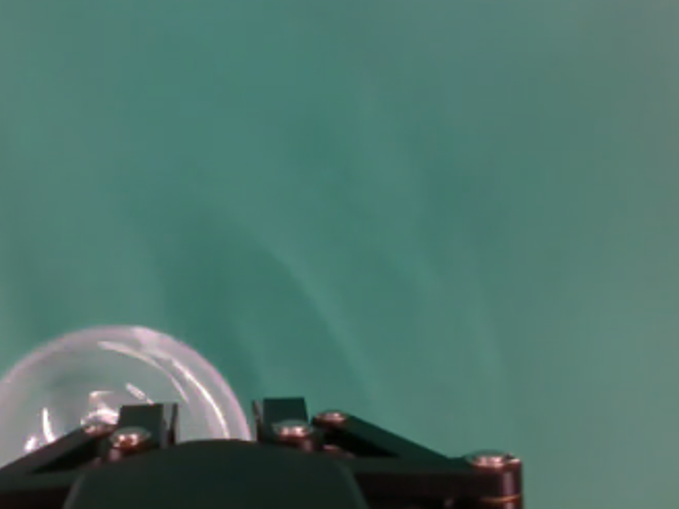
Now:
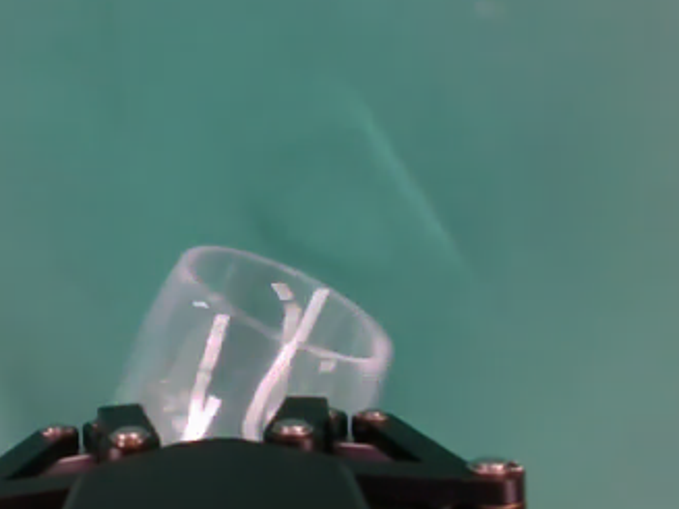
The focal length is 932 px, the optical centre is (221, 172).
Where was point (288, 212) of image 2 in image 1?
[316, 102]
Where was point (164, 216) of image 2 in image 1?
[189, 97]
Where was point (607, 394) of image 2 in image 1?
[615, 305]
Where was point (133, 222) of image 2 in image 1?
[157, 101]
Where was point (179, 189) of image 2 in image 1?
[206, 70]
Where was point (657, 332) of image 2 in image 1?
[670, 248]
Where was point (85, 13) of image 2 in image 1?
out of view
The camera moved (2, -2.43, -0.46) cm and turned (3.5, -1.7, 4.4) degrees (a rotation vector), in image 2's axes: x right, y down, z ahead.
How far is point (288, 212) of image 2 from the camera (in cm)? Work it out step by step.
Same point in image 1: (316, 102)
Lens distortion: small
Corrected for the turn = (316, 102) rotated by (-3.5, 1.7, -4.4) degrees = (340, 151)
Disparity in y = 151 - 212 = -61 px
Pixels from centre = 151 - 172 = -21 px
Depth = (focal length * move down - pixels from centre * move ahead) / disparity = (932 * (-2.43) - (-21) * (-0.46)) / (-61) = (-2264.76 - 9.66) / (-61) = -2274.42 / (-61) = 37.3 cm
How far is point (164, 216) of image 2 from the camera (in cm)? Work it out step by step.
Same point in image 1: (189, 97)
Lens distortion: small
Corrected for the turn = (189, 97) rotated by (-3.5, 1.7, -4.4) degrees = (213, 156)
Disparity in y = 156 - 216 = -60 px
Pixels from centre = 156 - 172 = -16 px
Depth = (focal length * move down - pixels from centre * move ahead) / disparity = (932 * (-2.43) - (-16) * (-0.46)) / (-60) = (-2264.76 - 7.36) / (-60) = -2272.12 / (-60) = 37.9 cm
